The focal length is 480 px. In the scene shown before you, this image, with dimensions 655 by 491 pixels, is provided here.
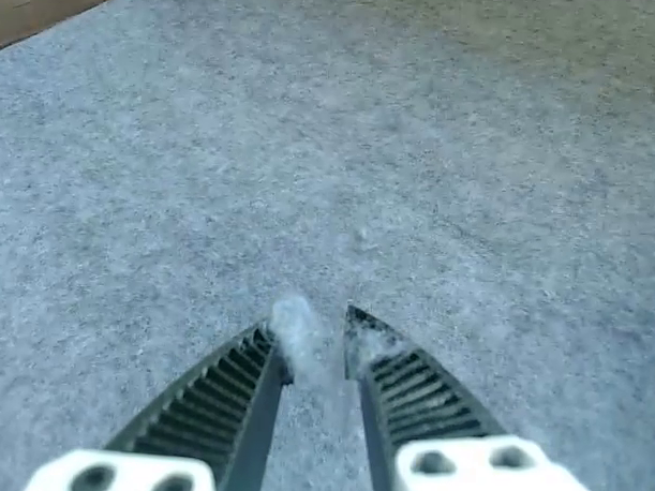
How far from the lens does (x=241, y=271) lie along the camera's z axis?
0.227 meters

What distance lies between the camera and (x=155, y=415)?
0.091 metres

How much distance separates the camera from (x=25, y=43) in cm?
34.9

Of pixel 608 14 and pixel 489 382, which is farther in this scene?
pixel 608 14

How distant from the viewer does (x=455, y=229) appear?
23.6cm

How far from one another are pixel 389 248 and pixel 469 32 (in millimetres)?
188

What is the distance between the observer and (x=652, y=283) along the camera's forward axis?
0.215 m

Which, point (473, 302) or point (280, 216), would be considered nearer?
point (473, 302)

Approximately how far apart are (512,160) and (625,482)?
157mm

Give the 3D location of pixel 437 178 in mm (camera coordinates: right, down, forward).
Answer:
(58, -35, 255)

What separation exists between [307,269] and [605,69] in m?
0.230

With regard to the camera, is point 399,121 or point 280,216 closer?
point 280,216

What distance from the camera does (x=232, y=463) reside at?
82mm

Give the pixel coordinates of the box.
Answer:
[31, 8]

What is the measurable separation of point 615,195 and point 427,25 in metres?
0.175

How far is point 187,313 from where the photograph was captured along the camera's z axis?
21.4 cm

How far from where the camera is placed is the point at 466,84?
29.9cm

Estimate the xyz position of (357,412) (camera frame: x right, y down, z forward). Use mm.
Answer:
(12, 64, 187)
